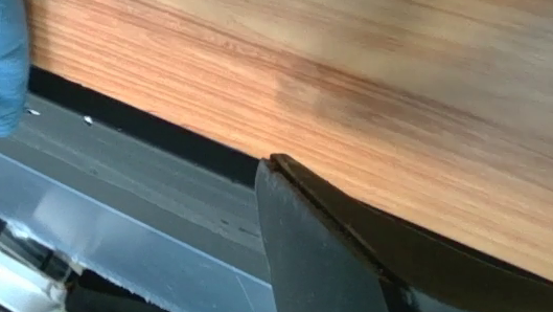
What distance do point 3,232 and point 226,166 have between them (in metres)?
0.661

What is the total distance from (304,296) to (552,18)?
0.056 m

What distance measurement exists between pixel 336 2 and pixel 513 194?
6.3 cm

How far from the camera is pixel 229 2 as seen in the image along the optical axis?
0.423 ft

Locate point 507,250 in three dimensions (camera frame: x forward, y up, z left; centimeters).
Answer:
(18.6, -2.2, -5.4)

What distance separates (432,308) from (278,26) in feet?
0.231

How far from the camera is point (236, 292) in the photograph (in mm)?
409

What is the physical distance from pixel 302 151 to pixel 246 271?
0.541 ft

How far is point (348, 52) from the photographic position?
129 mm

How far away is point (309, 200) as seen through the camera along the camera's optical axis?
0.374 feet

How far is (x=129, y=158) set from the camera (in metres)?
0.257

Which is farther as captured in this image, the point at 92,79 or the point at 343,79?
the point at 92,79

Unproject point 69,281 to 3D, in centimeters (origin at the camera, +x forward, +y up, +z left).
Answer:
(99.8, -19.0, 31.0)

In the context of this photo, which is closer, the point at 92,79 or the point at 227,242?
the point at 92,79

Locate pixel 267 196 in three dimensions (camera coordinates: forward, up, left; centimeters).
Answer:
(14.5, -0.8, 0.3)

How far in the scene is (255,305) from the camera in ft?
1.358

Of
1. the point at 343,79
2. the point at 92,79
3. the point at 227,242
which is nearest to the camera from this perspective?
the point at 343,79

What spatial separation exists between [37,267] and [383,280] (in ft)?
3.053

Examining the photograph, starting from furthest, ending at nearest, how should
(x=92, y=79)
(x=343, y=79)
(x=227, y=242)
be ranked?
(x=227, y=242) > (x=92, y=79) > (x=343, y=79)

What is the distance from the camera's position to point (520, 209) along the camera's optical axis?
16.1 centimetres

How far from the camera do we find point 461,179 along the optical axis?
0.158 metres

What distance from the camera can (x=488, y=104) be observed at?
12.6cm
